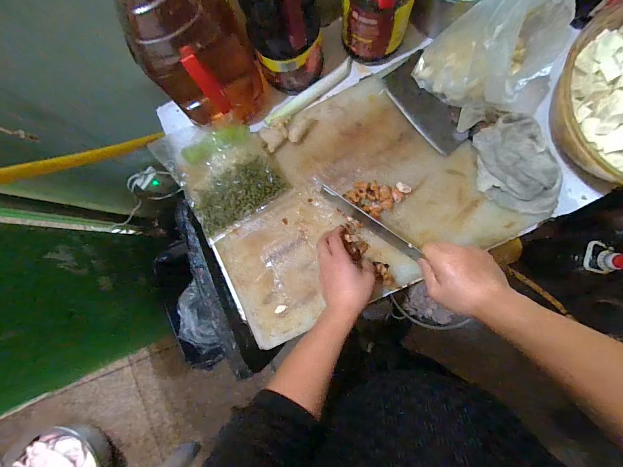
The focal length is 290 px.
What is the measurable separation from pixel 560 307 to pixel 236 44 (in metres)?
1.172

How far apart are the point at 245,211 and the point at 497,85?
0.416 meters

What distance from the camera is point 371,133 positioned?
533 mm

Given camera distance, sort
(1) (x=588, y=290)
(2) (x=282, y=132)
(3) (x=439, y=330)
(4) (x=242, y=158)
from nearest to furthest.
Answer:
1. (4) (x=242, y=158)
2. (2) (x=282, y=132)
3. (3) (x=439, y=330)
4. (1) (x=588, y=290)

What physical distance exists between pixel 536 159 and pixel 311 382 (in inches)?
17.76

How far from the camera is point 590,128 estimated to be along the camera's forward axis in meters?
0.447

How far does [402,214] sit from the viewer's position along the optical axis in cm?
52.0

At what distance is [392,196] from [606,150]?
1.019 ft

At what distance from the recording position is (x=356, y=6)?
44.2 centimetres

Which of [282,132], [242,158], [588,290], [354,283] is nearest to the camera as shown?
[354,283]

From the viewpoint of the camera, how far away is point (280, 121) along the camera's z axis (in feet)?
1.740

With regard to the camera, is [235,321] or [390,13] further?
[235,321]

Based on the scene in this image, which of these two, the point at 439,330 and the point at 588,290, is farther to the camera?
the point at 588,290

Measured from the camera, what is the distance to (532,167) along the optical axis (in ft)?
1.459

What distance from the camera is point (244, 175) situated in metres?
0.486

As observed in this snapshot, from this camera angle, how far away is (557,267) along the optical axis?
1260mm

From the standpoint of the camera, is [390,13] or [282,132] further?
[282,132]

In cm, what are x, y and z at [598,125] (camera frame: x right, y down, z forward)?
(42.5, -16.1, 43.8)

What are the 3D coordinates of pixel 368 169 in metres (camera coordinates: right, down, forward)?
(0.101, -0.115, 0.529)

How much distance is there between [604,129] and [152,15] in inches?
24.75

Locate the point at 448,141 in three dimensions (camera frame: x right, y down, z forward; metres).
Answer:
(0.233, -0.157, 0.503)

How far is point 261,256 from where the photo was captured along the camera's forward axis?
529mm

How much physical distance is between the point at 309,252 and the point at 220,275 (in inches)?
6.83
